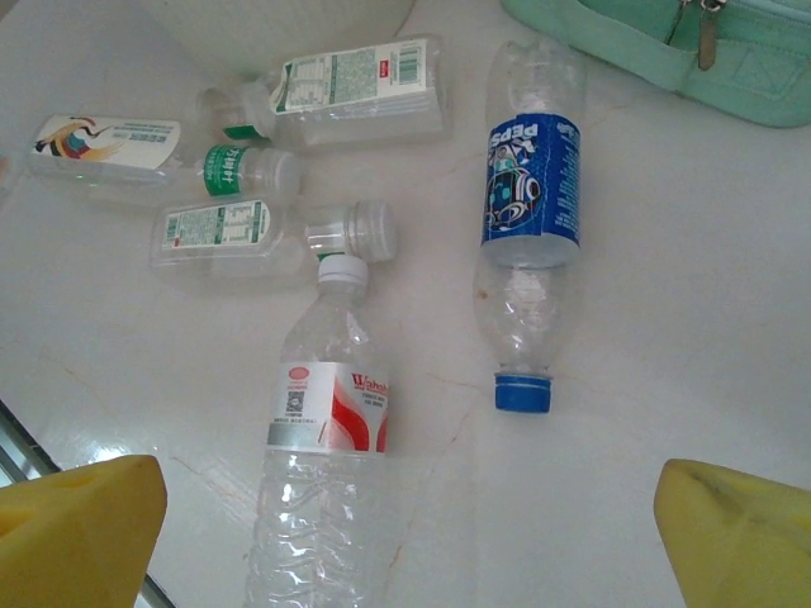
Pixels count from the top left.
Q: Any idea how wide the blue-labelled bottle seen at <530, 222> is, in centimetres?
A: 5.4 centimetres
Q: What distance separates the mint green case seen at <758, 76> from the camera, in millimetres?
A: 286 millimetres
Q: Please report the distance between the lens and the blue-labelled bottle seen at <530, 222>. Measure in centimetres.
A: 27.5 centimetres
